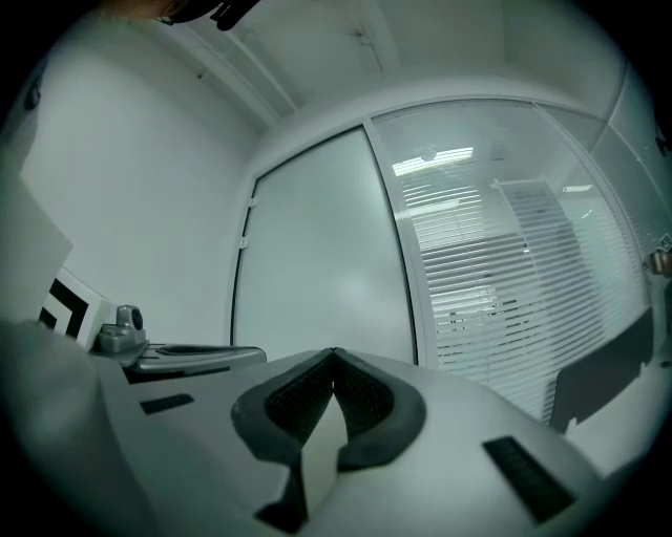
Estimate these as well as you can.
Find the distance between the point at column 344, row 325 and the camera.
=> 52.2cm
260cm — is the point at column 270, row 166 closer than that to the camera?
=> yes
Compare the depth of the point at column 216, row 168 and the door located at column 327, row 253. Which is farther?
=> the point at column 216, row 168
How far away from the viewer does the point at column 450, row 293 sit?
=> 40.3cm
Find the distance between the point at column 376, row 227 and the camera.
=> 56.6cm
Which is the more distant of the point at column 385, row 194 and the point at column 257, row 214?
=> the point at column 257, row 214
